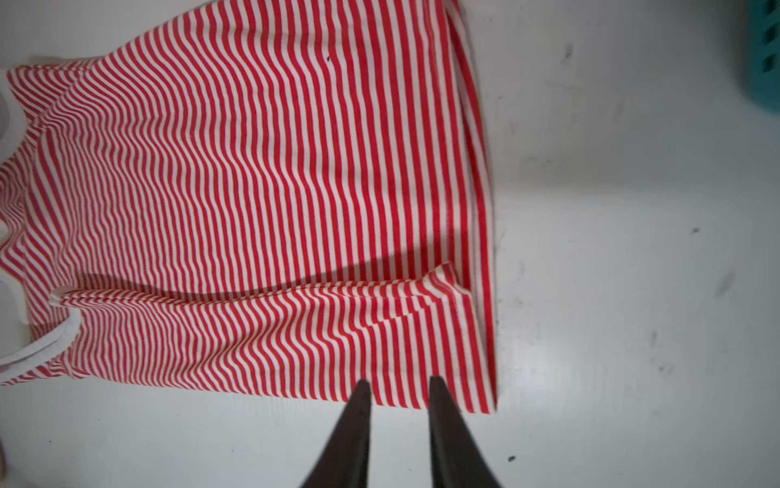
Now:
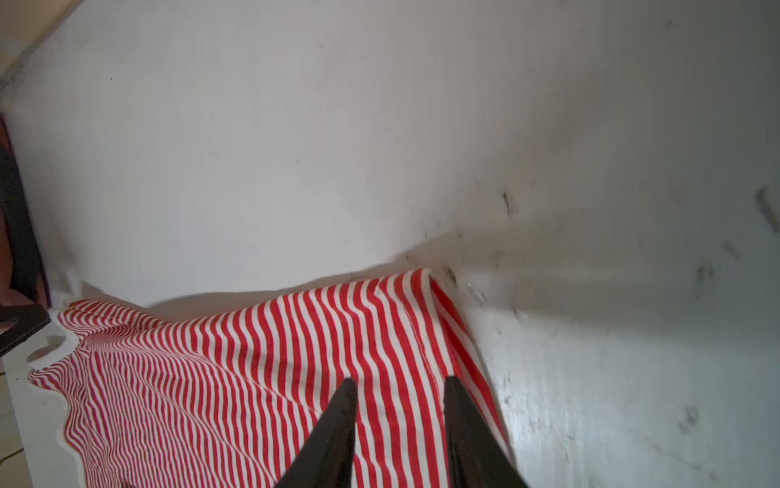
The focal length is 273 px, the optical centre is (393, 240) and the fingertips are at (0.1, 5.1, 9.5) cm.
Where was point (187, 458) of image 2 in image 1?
[165, 204]
